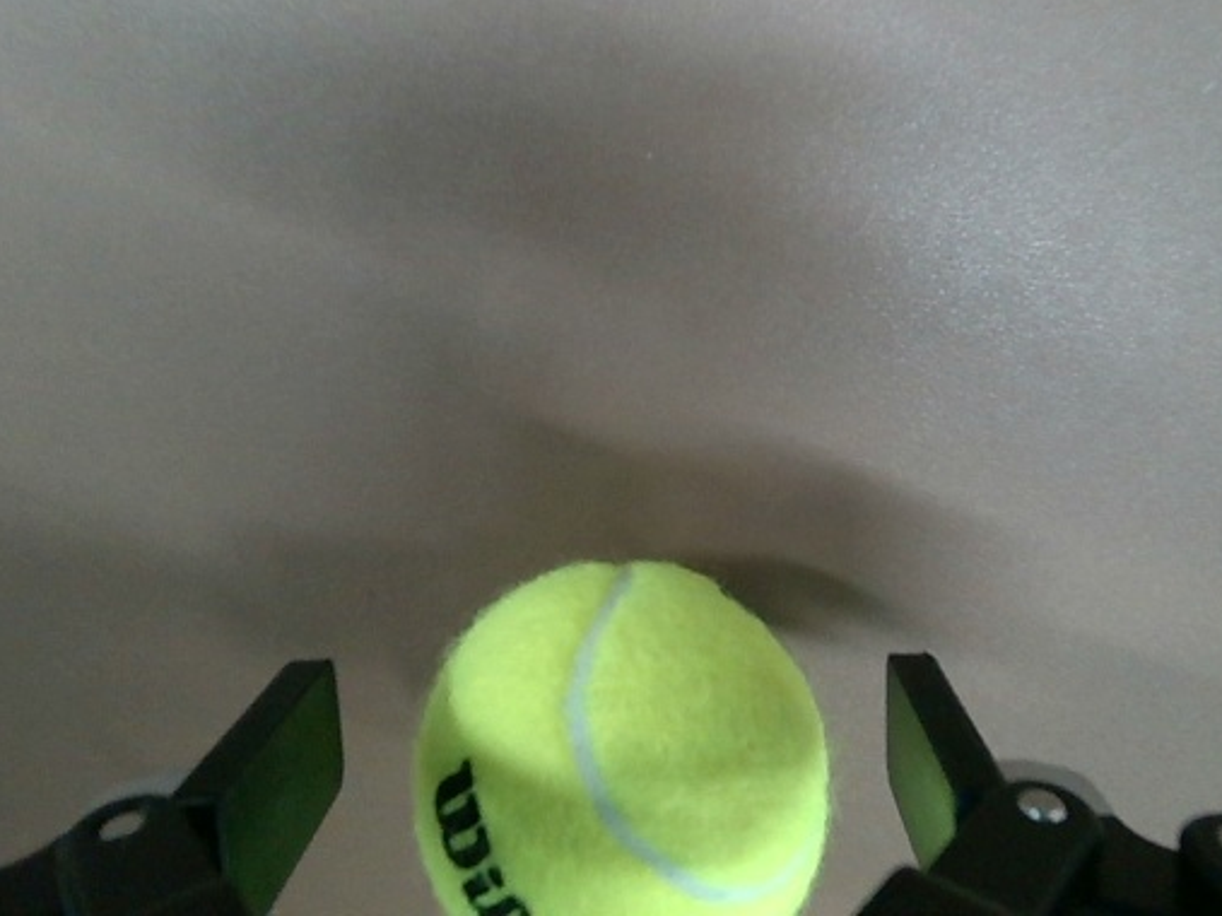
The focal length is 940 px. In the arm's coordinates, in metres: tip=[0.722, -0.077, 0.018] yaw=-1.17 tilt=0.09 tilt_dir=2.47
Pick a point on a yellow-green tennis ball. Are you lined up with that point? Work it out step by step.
Yellow-green tennis ball: at (618, 760)
Spot straight below the gripper: (614, 680)
Error right in the image ≈ 0.004 m
Error up in the image ≈ 0.002 m
Image right, in the arm's axes = (cos(yaw), sin(yaw)) = (cos(-1.17), sin(-1.17)) = (0.390, -0.921)
Image up, in the arm's axes = (-sin(yaw), cos(yaw)) = (0.921, 0.390)
Move = error right · image right + error up · image up = 0.004 · (0.390, -0.921) + 0.002 · (0.921, 0.390) = (0.003, -0.003) m
Target = tip + move = (0.722, -0.077) + (0.003, -0.003) = (0.725, -0.080) m
Length of the move = √(0.003² + (-0.003)²) = 0.004 m
Lined up (within 0.02 m)? 0.004 < 0.02, so yes
